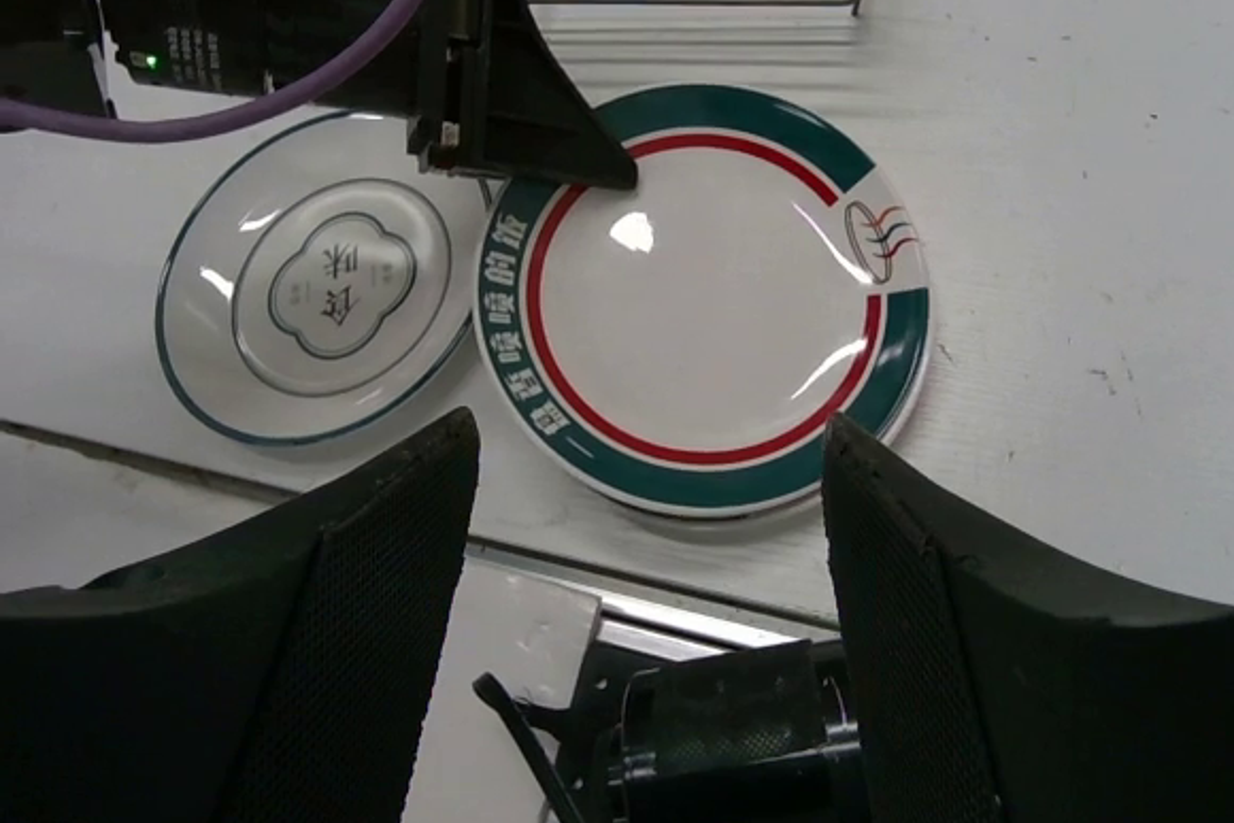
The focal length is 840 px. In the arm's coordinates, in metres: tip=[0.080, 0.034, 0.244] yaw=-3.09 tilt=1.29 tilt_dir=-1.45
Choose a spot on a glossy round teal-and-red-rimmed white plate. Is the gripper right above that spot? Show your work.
Glossy round teal-and-red-rimmed white plate: at (677, 328)
Going straight down, the gripper lands at: (775, 577)
Error right in the picture ≈ -0.041 m
Error up in the picture ≈ 0.114 m
Picture right, in the arm's axes = (cos(yaw), sin(yaw)) = (cos(-3.09), sin(-3.09)) = (-0.999, -0.052)
Picture up, in the arm's axes = (-sin(yaw), cos(yaw)) = (0.052, -0.999)
Move = error right · picture right + error up · picture up = -0.041 · (-0.999, -0.052) + 0.114 · (0.052, -0.999) = (0.047, -0.112) m
Target = tip + move = (0.080, 0.034) + (0.047, -0.112) = (0.127, -0.078) m
Length of the move = √(0.047² + (-0.112)²) = 0.121 m
Lined up (within 0.02 m)? 0.121 ≥ 0.02, so no
